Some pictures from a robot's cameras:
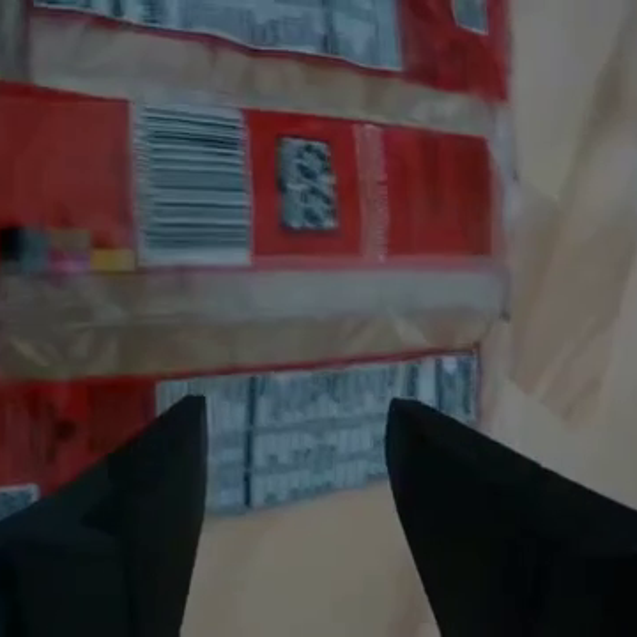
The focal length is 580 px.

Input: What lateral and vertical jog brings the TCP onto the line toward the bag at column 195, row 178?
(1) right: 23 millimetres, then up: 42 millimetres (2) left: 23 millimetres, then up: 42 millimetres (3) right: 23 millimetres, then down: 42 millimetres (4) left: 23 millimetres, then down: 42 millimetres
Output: 2
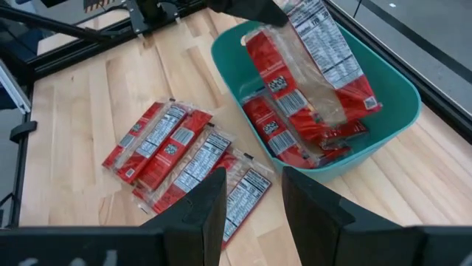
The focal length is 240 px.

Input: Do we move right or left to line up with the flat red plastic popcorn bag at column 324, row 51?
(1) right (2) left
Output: 1
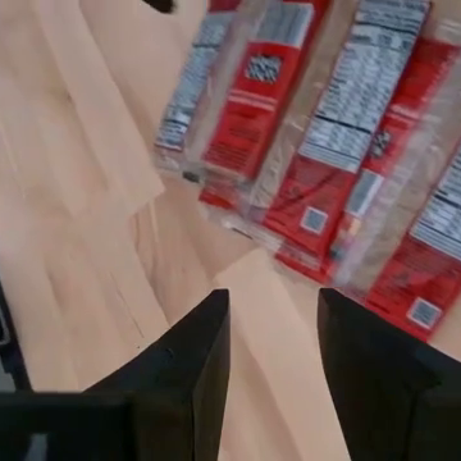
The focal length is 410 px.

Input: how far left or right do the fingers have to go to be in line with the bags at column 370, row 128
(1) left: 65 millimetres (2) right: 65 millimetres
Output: 2
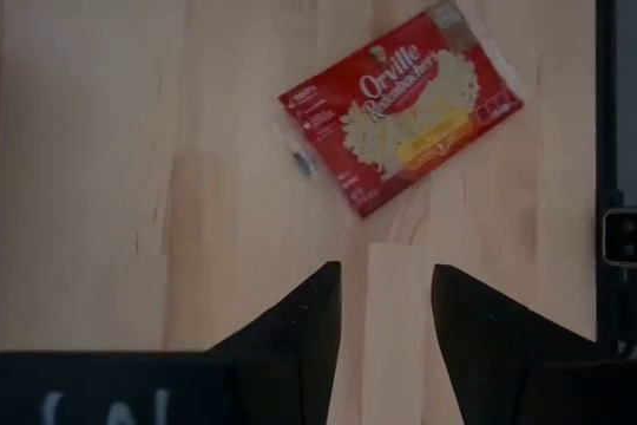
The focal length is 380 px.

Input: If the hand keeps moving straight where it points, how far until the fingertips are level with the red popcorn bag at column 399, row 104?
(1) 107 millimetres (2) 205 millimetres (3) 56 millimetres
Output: 2
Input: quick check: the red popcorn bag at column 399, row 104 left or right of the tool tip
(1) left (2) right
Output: 2
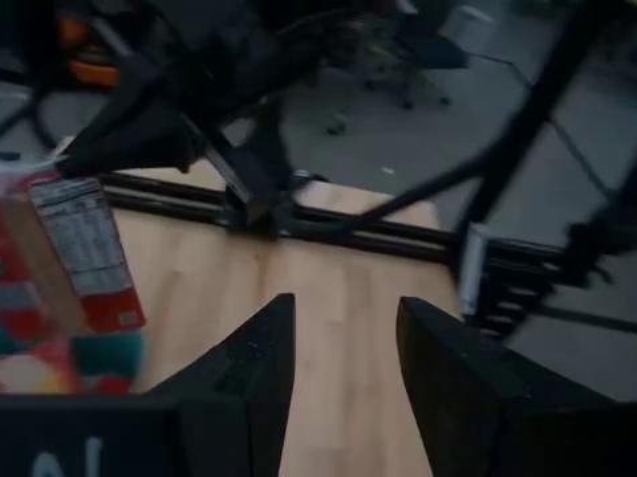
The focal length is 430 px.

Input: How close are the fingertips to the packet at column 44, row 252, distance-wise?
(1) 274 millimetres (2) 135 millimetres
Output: 1
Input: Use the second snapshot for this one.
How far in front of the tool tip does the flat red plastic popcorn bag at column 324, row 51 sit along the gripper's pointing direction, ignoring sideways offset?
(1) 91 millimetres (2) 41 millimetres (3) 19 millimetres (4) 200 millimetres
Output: 4
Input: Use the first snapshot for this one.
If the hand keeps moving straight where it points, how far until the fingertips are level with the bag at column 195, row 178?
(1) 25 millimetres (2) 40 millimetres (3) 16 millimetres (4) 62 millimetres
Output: 2
